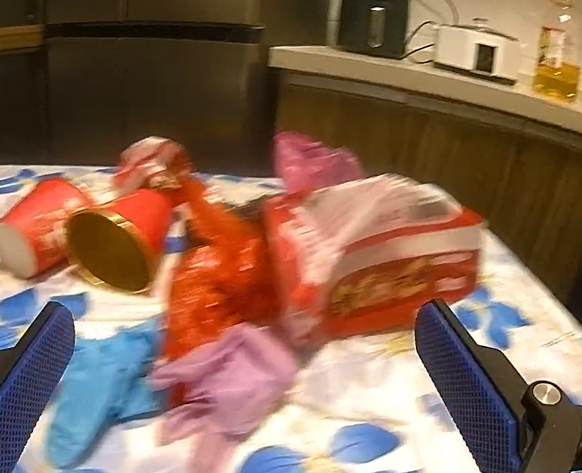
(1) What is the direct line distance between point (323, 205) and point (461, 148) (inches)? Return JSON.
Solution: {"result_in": 30.5}
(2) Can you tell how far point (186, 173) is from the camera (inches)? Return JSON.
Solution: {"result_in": 16.1}
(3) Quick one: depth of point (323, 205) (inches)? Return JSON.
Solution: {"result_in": 10.5}
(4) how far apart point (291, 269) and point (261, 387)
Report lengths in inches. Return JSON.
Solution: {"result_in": 2.7}
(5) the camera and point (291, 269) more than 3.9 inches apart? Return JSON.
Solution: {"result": true}
